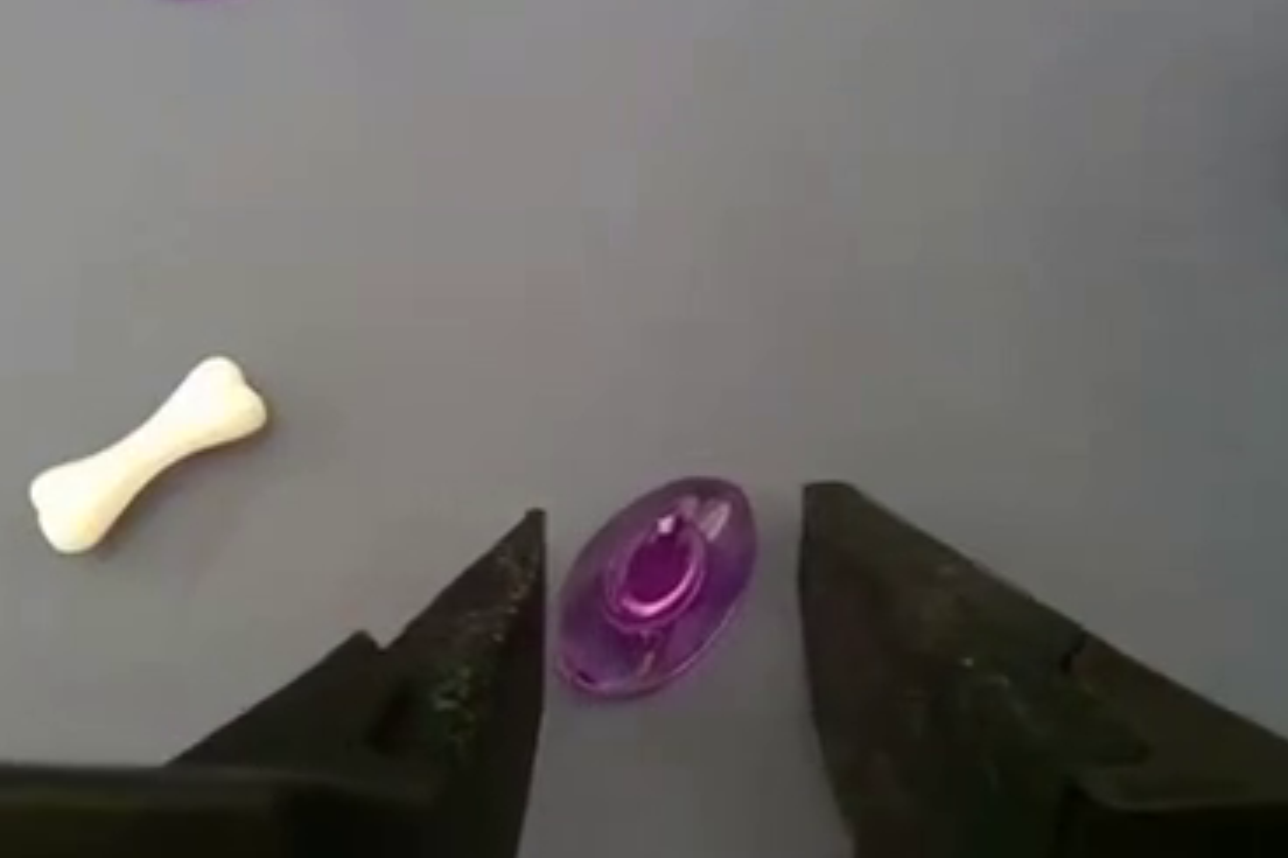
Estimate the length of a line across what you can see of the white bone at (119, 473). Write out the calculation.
Physical size ≈ 2.5 cm
Endpoints: (39, 530), (248, 383)
Apparent size = √((248 - 39)² + (530 - 383)²) = 256 px
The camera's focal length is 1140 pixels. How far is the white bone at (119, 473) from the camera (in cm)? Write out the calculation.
Distance from the camera = focal length × physical size / apparent size = 1140 × 2.5 / 256 = 11.1 cm
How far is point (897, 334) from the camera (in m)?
0.12
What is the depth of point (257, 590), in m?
0.11
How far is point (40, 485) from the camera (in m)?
0.12
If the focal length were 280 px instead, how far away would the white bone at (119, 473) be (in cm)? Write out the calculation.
Distance from the camera = focal length × physical size / apparent size = 280 × 2.5 / 256 = 2.7 cm
